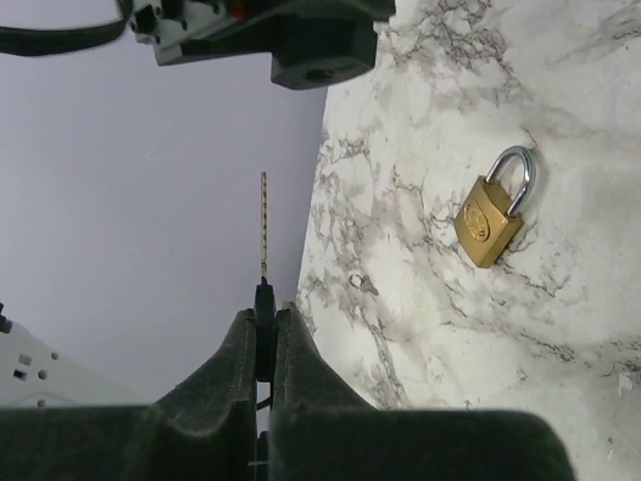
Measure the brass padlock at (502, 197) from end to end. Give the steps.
Real size ≈ 5.7 cm
Edges: (469, 254), (529, 151)
Size in pixels = √((529 - 469)² + (254 - 151)²) = 119 px
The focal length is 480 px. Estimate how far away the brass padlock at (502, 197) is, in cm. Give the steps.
Distance from the camera = focal length · real size / size in pixels = 480 · 5.7 / 119 = 23.0 cm
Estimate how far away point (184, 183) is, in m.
0.641
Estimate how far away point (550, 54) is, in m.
0.213
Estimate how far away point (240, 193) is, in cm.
65.9
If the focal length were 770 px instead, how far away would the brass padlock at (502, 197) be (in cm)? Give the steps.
Distance from the camera = focal length · real size / size in pixels = 770 · 5.7 / 119 = 36.9 cm
